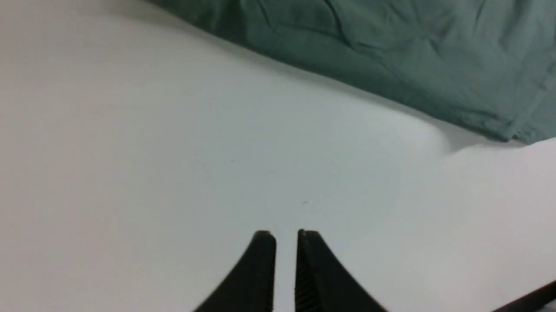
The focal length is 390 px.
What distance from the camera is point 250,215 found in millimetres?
273

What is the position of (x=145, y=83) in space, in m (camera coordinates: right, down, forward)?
(-0.082, -0.048, 0.241)

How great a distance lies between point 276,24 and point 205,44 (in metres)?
0.051

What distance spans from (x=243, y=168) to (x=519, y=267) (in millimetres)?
326

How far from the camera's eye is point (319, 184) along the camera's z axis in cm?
30.0

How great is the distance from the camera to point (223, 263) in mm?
264

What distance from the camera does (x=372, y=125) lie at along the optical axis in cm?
32.4

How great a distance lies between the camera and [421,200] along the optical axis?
351 mm

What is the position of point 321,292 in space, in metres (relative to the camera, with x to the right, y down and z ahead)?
(0.009, 0.027, 0.081)

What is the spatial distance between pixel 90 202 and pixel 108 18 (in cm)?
10.9

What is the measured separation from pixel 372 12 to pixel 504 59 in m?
0.135

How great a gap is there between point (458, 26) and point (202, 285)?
10.65 inches

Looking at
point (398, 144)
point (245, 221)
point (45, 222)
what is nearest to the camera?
point (45, 222)

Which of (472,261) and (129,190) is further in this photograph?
(472,261)

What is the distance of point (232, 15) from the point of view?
256 millimetres

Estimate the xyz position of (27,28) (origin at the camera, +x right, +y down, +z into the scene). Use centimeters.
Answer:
(-13.7, -7.2, 21.4)

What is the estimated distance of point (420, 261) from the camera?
351mm

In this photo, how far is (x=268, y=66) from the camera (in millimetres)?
280

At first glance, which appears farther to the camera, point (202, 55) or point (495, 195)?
point (495, 195)

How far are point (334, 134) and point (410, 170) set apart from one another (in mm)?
87

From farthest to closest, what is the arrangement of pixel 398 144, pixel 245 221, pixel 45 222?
pixel 398 144
pixel 245 221
pixel 45 222

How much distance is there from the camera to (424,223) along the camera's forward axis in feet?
1.153

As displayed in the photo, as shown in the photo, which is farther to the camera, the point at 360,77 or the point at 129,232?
the point at 360,77
